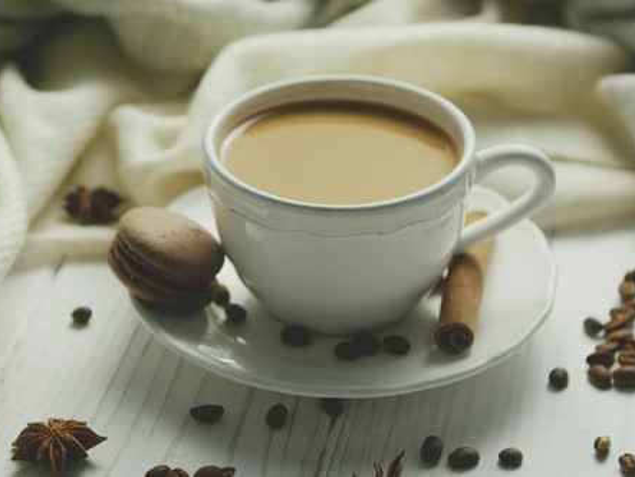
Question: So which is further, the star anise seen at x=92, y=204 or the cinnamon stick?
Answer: The star anise sits farther back.

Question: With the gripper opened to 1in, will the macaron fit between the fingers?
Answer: No.

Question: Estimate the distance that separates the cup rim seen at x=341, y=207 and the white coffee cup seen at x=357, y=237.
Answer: Estimated: 0.5in.

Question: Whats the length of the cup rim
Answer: Roughly 3.7in at its longest.

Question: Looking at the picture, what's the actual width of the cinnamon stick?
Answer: My estimate is 0.5in.

